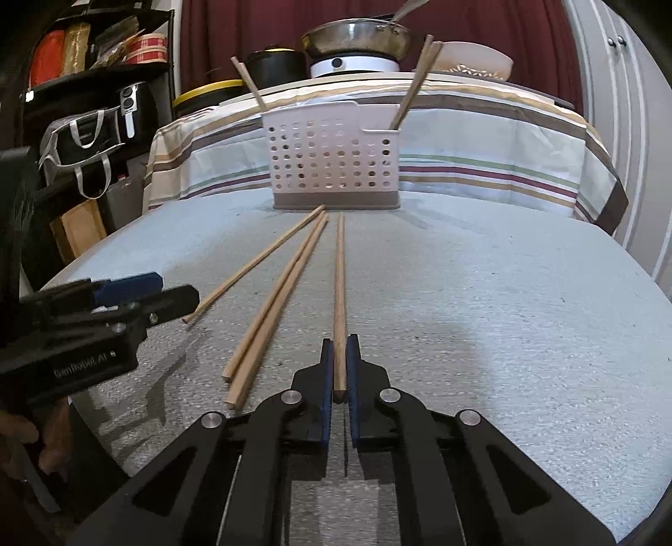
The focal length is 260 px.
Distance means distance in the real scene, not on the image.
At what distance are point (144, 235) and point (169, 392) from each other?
14.07 inches

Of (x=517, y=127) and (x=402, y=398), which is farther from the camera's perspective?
(x=517, y=127)

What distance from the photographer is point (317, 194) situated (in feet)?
1.09

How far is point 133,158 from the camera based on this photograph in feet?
2.33

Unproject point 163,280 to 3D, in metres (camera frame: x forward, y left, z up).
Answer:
(0.209, 0.170, 0.003)

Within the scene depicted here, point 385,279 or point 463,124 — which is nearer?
point 385,279

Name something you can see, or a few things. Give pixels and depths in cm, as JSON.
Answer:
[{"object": "striped cloth", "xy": [483, 138], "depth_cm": 37.2}, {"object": "single chopstick", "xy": [253, 263], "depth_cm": 21.6}]

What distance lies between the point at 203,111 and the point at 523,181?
87.3 centimetres

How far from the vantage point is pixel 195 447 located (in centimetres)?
5.1

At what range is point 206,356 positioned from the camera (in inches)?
5.28

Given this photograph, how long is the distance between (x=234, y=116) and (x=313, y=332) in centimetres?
60.0

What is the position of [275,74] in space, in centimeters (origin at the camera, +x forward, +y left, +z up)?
(55.7, 18.6, 61.7)

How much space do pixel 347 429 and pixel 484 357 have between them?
81 millimetres

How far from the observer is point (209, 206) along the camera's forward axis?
41.1cm

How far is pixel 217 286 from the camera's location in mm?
194

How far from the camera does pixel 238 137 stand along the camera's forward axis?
1.706 feet

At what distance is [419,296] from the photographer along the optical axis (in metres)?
0.17

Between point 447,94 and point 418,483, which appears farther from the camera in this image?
point 447,94
